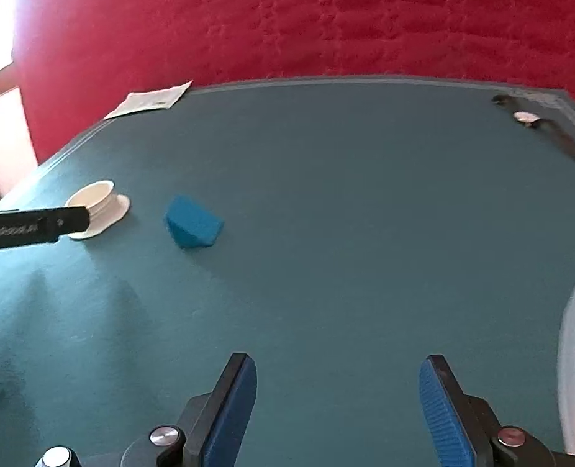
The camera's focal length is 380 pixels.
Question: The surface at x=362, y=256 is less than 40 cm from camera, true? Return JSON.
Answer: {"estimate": true}

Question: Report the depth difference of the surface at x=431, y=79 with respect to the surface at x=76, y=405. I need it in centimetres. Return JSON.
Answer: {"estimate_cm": 36.1}

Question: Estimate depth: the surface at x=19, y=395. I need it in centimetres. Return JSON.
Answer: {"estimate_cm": 17.5}

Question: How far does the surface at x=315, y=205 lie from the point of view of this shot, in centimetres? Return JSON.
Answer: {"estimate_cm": 28.2}

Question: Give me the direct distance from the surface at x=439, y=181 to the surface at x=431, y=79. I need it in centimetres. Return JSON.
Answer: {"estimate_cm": 32.8}

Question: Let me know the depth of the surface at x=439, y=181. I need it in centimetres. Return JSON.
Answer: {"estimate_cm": 28.6}

